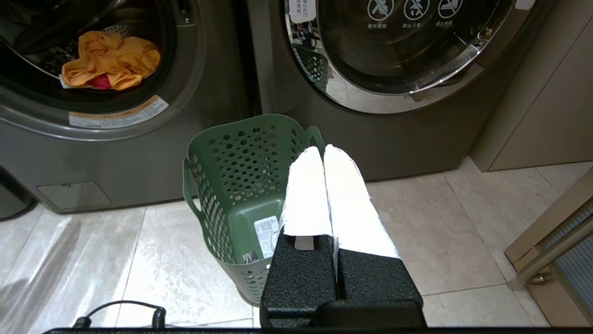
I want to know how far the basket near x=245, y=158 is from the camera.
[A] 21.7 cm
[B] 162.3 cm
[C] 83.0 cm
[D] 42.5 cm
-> C
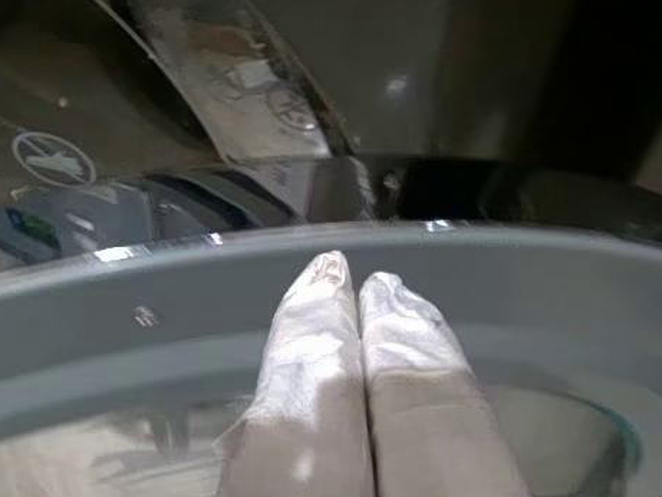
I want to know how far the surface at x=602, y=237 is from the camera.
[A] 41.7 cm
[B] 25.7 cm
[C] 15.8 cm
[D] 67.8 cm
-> B
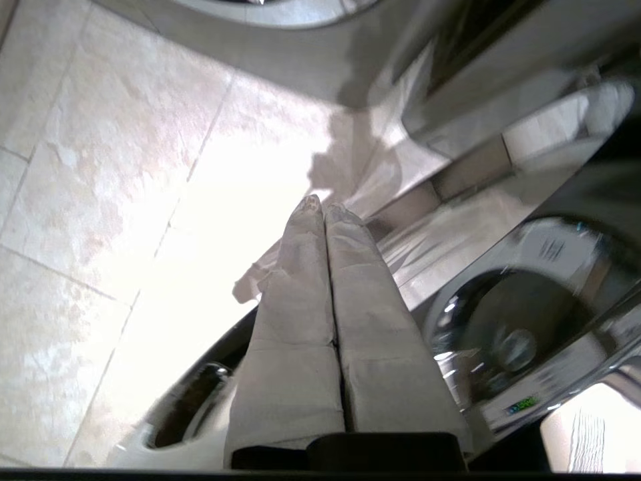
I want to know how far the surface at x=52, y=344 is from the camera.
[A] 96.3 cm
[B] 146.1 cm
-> A
